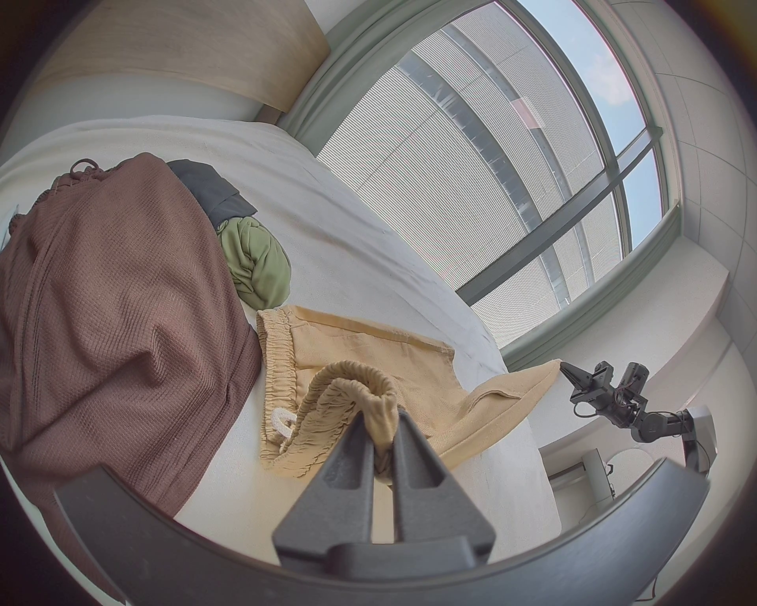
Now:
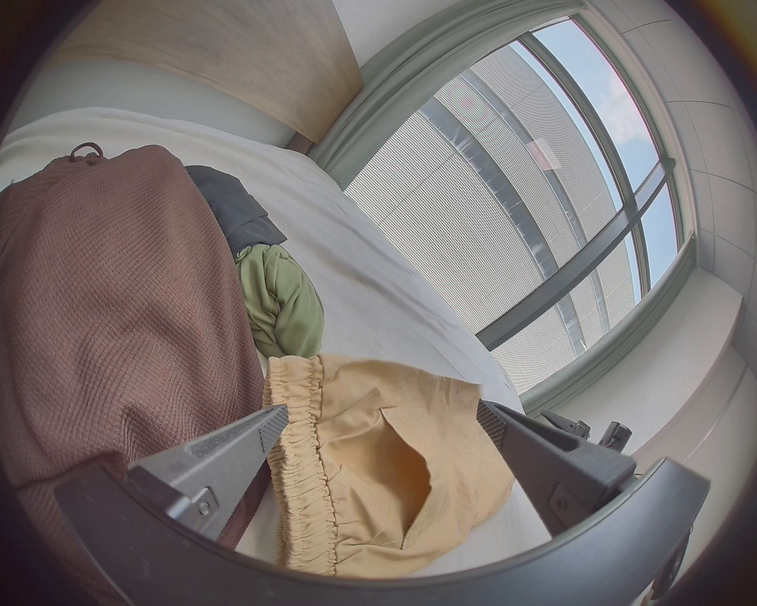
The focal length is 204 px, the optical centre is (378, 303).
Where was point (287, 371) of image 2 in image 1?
moved
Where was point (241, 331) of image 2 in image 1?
[226, 283]
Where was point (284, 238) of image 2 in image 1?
[255, 210]
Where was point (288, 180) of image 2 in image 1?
[257, 155]
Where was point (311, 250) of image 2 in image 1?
[281, 218]
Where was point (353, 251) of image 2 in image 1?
[323, 216]
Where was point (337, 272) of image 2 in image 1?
[306, 235]
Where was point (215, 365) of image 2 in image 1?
[209, 304]
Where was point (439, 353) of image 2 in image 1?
[408, 303]
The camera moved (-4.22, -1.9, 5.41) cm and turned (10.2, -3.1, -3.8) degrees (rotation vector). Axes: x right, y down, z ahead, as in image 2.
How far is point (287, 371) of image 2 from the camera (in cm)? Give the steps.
Same point in image 1: it moved, so can't triangulate
Depth by eye ~ 10.9 cm
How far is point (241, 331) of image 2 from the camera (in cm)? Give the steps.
Same point in image 1: (226, 283)
Lens distortion: too large to triangulate
Depth by eye ~ 13.5 cm
